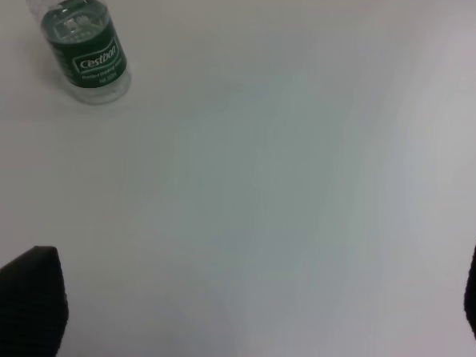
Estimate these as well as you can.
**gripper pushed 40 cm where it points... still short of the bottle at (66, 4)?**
No.

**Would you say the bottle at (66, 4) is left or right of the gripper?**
Left, I think.

